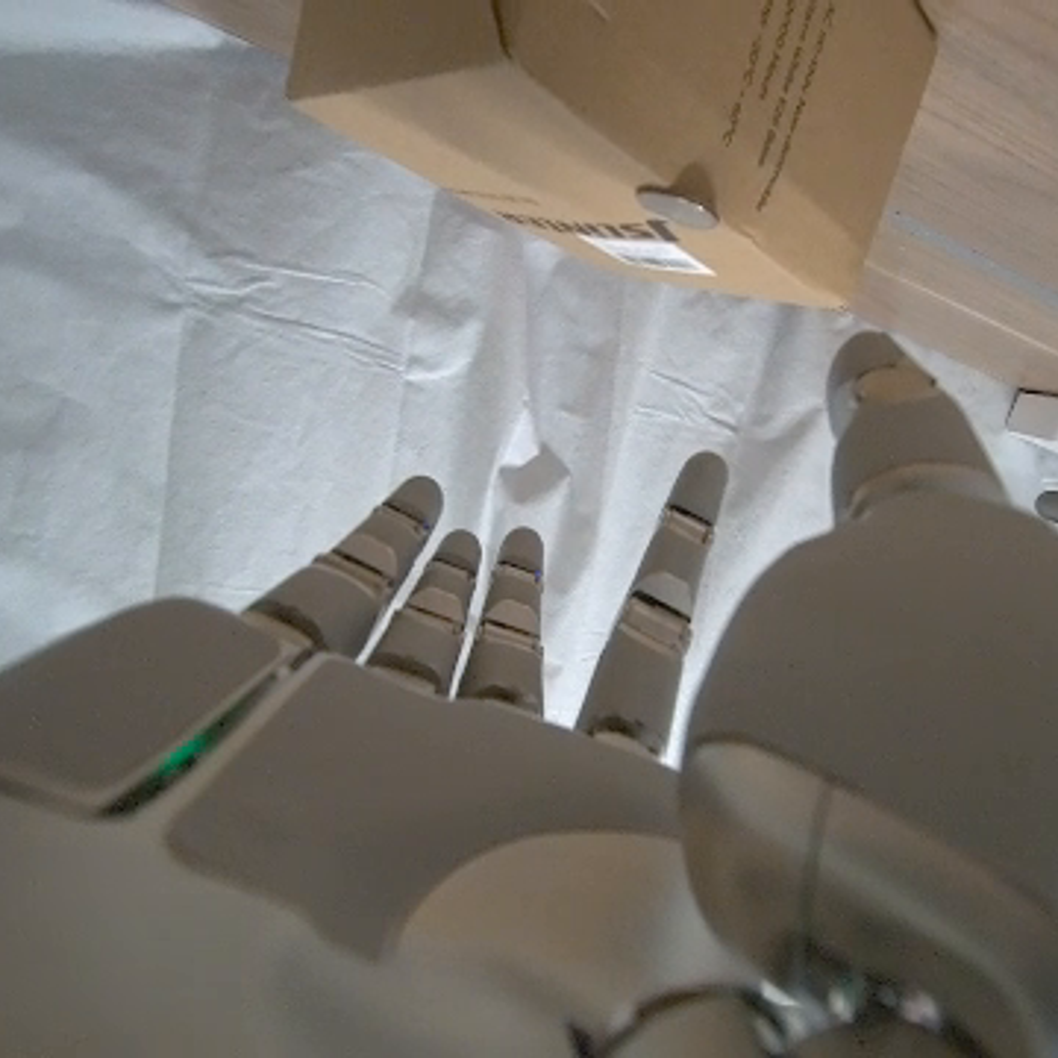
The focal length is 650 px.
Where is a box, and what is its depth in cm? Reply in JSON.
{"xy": [680, 130], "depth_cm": 15.3}
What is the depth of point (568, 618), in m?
0.687
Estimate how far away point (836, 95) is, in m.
0.171
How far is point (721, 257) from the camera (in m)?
0.209
